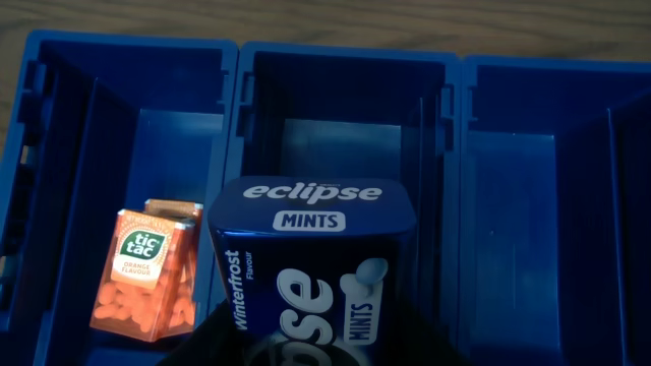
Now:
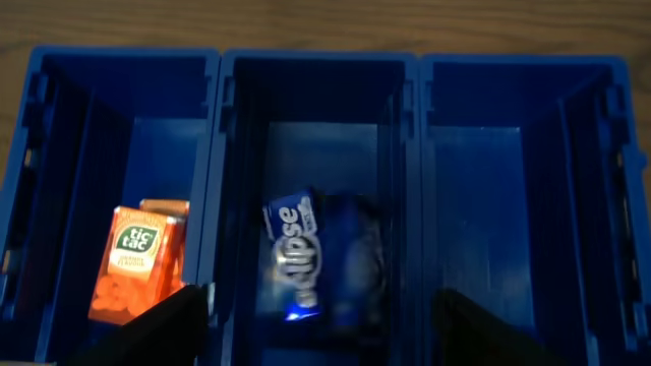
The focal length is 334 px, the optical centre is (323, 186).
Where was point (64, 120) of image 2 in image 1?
[65, 113]
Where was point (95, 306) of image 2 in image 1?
[97, 315]
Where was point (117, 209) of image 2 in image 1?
[121, 212]
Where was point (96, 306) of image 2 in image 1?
[98, 315]
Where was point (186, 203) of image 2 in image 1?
[196, 206]
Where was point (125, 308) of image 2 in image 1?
[129, 317]
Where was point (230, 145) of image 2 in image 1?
[247, 149]
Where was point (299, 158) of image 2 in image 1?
[317, 159]
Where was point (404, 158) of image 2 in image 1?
[440, 171]
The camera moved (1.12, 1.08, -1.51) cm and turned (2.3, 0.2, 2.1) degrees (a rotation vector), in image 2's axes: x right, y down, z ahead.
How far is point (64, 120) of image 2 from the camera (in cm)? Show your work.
In image 1: (65, 113)
Lens distortion: small
Corrected for the turn = (65, 113) rotated by (-2.3, -0.2, -2.1) degrees = (63, 136)
Parallax in y = 136 - 120 = 16 px
Pixels from centre = 136 - 186 = -50 px
Depth = (focal length * move down - pixels from centre * move ahead) / parallax = (334 * 1.08 - (-50) * (-1.51)) / 16 = (360.72 - 75.5) / 16 = 285.22 / 16 = 17.8 cm
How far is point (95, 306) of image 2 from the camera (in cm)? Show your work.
In image 1: (97, 315)
Lens distortion: small
Corrected for the turn = (97, 315) rotated by (-2.3, -0.2, -2.1) degrees = (97, 339)
Parallax in y = 339 - 306 = 33 px
Pixels from centre = 339 - 186 = 153 px
Depth = (focal length * move down - pixels from centre * move ahead) / parallax = (334 * 1.08 - 153 * (-1.51)) / 33 = (360.72 - (-231.03)) / 33 = 591.75 / 33 = 17.9 cm
